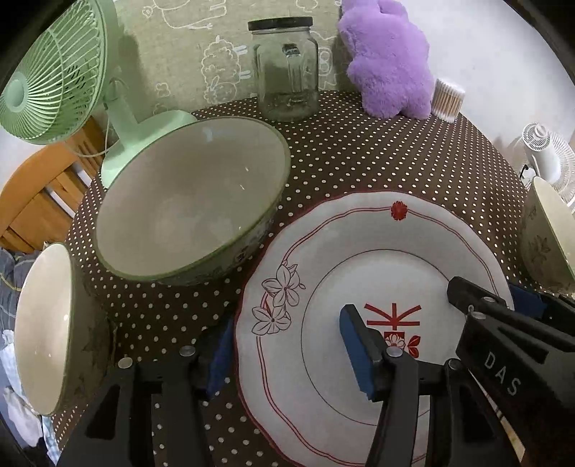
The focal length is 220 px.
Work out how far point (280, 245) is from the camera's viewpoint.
around 4.7 in
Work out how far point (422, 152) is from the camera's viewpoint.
around 8.1 in
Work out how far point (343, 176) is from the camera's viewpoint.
around 7.4 in
